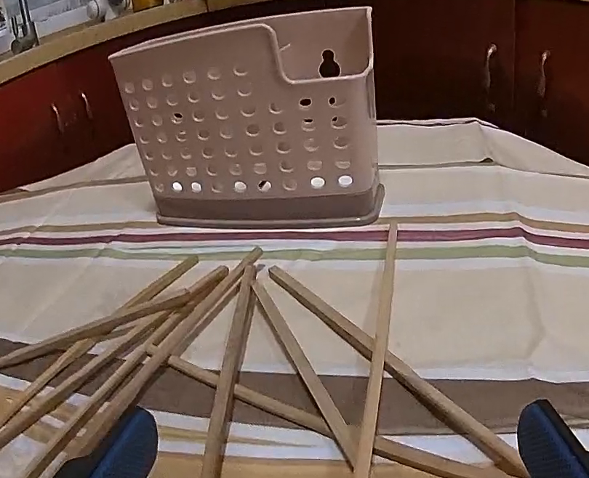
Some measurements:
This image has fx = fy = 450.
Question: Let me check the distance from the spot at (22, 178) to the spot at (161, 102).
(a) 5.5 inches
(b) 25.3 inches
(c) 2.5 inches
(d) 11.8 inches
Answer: b

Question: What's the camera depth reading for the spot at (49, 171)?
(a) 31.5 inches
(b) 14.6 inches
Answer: a

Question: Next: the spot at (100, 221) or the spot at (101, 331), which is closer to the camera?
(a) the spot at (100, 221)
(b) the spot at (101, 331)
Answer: b

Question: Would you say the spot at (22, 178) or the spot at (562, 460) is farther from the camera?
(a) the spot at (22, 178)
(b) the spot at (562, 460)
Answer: a

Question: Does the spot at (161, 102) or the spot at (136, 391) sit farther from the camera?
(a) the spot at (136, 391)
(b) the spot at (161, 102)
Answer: b

